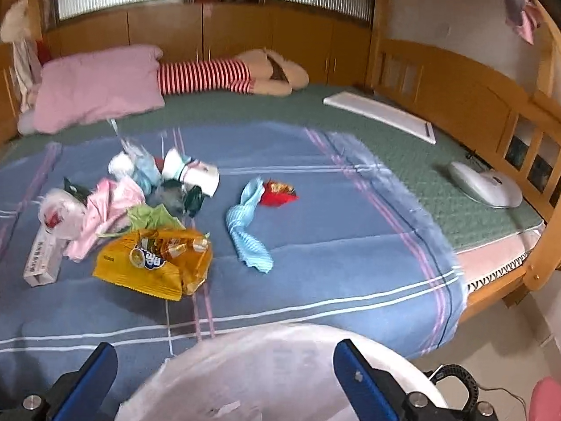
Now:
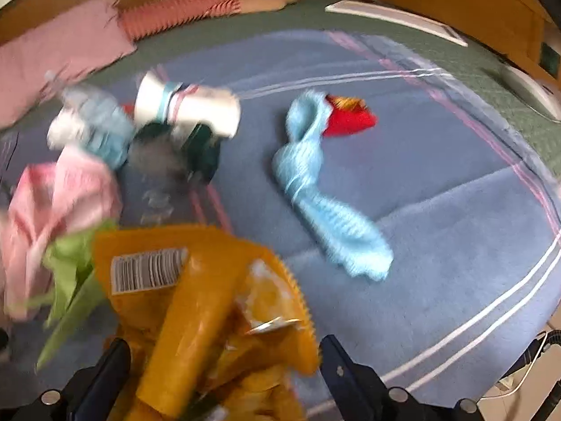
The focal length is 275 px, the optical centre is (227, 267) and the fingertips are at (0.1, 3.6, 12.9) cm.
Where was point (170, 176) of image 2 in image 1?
[174, 209]
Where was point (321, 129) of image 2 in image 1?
[256, 200]
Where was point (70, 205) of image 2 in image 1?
[127, 209]
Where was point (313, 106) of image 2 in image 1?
[256, 187]
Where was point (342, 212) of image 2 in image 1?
[250, 239]
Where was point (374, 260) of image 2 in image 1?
[262, 262]
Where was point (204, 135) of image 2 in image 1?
[196, 191]
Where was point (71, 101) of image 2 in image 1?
[131, 153]
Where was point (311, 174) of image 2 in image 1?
[242, 221]
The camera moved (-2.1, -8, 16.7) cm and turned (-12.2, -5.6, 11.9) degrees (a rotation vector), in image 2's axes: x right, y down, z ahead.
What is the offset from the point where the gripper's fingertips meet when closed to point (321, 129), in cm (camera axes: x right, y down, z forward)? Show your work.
In image 1: (256, 200)
Lens distortion: too large to triangulate
Depth by eye ≈ 17.2 cm
Right of the camera ≈ 6.8 cm
Down from the camera ≈ -10.0 cm
Offset = (right, down, depth) − fingertips = (6.8, -10.0, 17.2) − (0.1, 3.6, 12.9) = (6.7, -13.6, 4.3) cm
Between the fingers? no
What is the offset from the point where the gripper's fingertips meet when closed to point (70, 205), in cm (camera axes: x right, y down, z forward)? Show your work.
In image 1: (127, 209)
Lens distortion: too large to triangulate
Depth by eye ≈ 16.0 cm
Right of the camera ≈ -10.6 cm
Down from the camera ≈ -4.2 cm
Offset = (right, down, depth) − fingertips = (-10.6, -4.2, 16.0) − (0.1, 3.6, 12.9) = (-10.7, -7.8, 3.1) cm
Between the fingers? no
